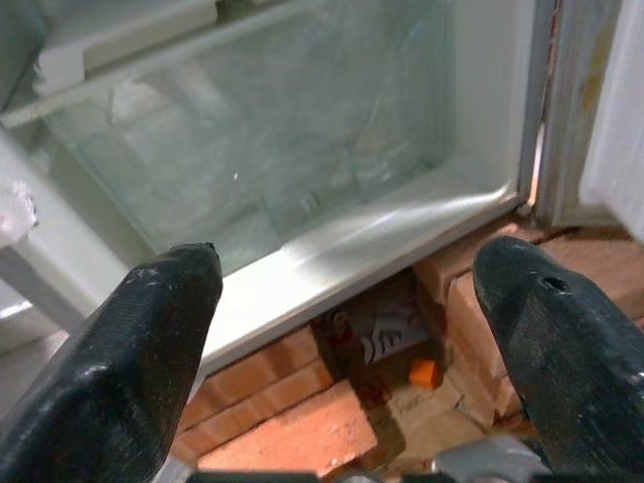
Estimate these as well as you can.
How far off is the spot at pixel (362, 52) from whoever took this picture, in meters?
0.372
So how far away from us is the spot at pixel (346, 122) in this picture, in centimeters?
40.9
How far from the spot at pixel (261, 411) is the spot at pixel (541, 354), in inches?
18.6
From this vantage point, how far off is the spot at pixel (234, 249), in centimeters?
43.6
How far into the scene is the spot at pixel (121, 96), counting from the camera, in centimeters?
30.6
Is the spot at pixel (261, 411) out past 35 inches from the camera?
Nope
